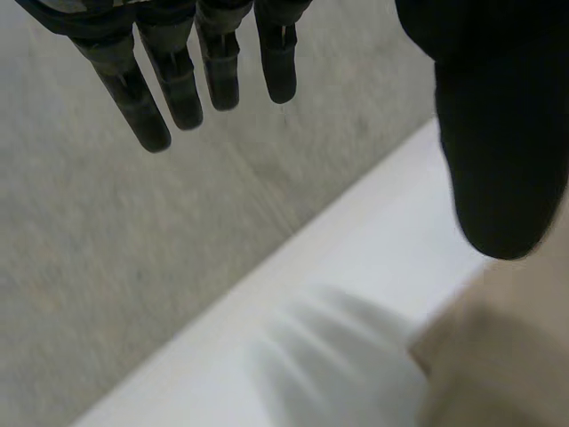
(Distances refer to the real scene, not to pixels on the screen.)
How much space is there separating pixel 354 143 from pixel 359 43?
0.173 meters

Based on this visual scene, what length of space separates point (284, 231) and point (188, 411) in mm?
306

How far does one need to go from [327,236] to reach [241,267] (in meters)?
0.152

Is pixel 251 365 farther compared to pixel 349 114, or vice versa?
pixel 349 114

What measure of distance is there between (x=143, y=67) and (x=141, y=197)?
0.180 metres

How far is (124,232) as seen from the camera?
47.3 cm

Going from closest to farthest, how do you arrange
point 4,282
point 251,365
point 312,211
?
1. point 251,365
2. point 4,282
3. point 312,211

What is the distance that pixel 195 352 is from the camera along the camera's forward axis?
39.0 cm

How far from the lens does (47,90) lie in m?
0.443

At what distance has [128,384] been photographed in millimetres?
442

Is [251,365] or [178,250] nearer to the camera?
[251,365]

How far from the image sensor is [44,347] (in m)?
0.442

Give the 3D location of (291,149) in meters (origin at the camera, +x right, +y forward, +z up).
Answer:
(0.009, 0.552, 0.107)

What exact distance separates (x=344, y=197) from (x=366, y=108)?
166 millimetres

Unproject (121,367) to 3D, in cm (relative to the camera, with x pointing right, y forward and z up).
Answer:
(-22.3, 47.2, -20.6)

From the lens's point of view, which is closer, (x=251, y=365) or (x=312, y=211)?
(x=251, y=365)

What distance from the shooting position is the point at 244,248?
0.528 m

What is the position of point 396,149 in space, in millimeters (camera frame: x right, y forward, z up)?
(197, 615, 119)

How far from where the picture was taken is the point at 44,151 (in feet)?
1.450

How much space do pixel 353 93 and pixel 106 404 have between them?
22.88 inches

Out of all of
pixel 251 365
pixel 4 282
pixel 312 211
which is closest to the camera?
pixel 251 365

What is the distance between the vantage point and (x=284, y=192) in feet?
1.801

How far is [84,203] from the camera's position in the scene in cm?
45.7
